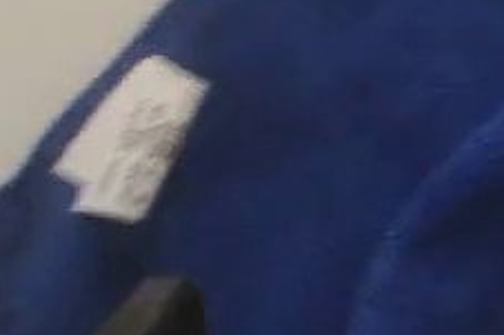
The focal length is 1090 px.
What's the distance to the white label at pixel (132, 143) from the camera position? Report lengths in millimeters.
202 mm
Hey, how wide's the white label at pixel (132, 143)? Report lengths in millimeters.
18 mm
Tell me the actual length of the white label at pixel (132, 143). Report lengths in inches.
1.3 in
